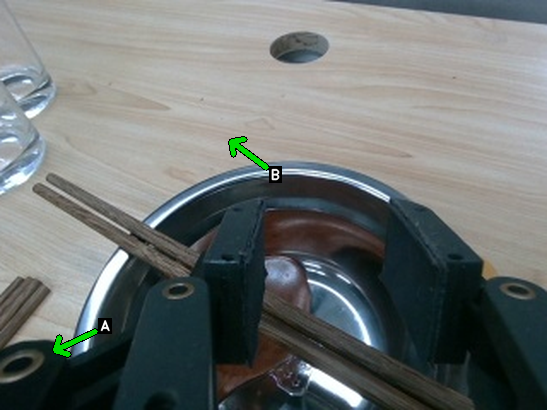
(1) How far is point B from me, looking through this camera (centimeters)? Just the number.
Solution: 25.0
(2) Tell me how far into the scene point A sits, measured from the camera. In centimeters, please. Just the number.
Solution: 6.0
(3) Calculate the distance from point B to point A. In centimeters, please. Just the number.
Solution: 20.1
